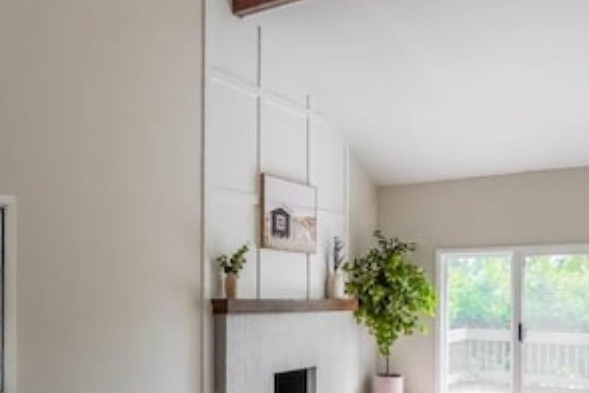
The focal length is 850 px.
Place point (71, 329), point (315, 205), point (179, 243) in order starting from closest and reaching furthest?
point (71, 329)
point (179, 243)
point (315, 205)

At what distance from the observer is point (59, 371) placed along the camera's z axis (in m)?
5.71

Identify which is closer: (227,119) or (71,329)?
(71,329)

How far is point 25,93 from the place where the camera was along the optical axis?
548 cm

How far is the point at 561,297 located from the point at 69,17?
6.07m

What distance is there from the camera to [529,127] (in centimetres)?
864

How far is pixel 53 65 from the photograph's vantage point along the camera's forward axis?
571cm

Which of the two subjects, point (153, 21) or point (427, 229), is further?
point (427, 229)

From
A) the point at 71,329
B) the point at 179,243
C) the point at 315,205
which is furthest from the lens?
the point at 315,205

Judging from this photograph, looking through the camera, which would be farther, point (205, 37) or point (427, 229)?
point (427, 229)

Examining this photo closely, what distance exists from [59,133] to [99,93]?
0.52 meters

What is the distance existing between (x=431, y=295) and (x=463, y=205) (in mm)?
1119

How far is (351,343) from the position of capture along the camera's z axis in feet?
31.3

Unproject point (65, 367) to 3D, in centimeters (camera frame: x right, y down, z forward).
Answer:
(-156, 116, 577)

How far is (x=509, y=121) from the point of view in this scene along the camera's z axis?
8.60 metres

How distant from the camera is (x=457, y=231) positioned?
9880 mm

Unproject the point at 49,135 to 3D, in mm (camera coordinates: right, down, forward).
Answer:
(-1663, -415, 5665)

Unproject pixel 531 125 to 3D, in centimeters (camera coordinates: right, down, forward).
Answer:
(238, -72, 860)

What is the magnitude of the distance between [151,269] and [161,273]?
0.44ft

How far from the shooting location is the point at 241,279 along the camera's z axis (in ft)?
25.4

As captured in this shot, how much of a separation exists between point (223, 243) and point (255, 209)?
25.4 inches

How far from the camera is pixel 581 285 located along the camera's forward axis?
915 cm

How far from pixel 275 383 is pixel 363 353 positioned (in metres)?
1.60
